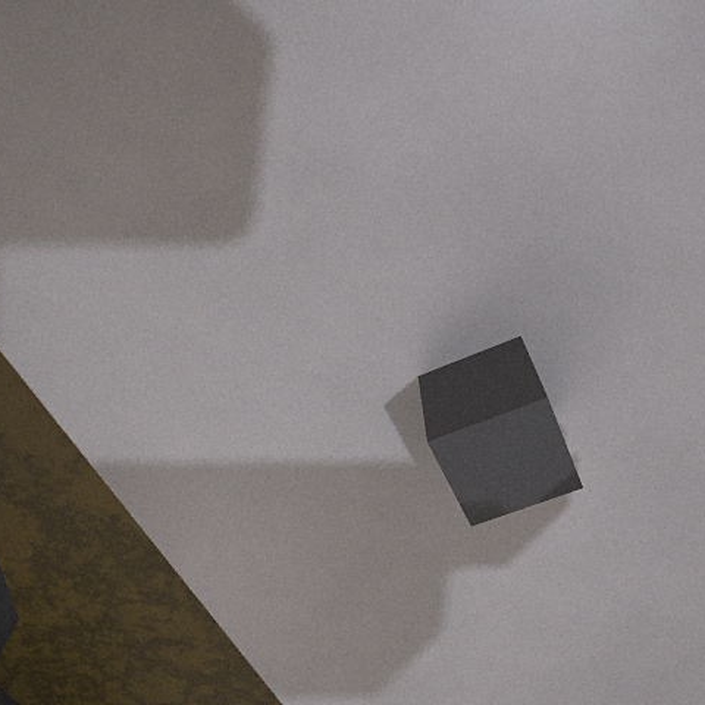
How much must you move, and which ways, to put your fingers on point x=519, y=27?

Right 2.4 centimetres, then up 6.7 centimetres, then forward 6.1 centimetres.

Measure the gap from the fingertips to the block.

4.3 centimetres.

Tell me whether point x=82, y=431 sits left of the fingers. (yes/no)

Yes.

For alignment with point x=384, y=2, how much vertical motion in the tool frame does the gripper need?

Up 7.1 centimetres.

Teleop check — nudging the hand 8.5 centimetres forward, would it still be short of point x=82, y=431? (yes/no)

No.

